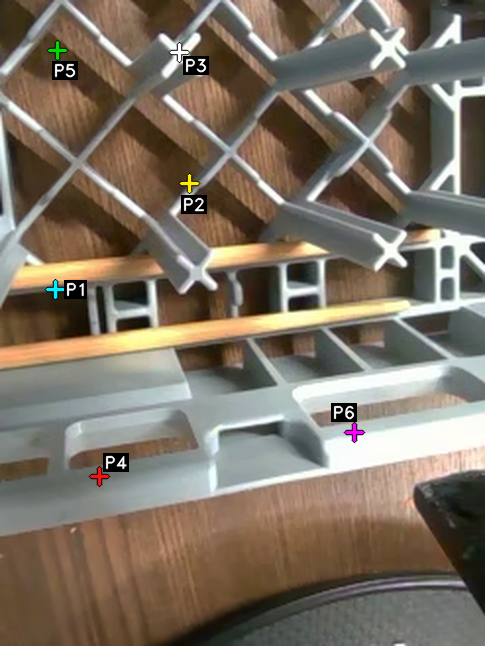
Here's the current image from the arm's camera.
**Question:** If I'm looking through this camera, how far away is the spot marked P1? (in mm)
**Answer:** 241 mm

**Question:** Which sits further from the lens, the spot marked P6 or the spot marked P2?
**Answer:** The spot marked P2

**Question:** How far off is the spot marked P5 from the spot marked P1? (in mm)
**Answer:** 88 mm

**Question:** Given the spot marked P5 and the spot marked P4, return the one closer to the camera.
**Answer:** The spot marked P4

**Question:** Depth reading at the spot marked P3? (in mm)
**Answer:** 142 mm

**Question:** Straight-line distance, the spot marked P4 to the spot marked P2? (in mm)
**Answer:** 124 mm

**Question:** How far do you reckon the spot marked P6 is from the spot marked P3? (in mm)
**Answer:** 110 mm

